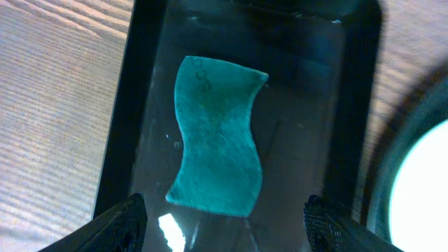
the sponge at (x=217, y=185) lateral offset from the fingertips (millimeters; positive means right):
-6
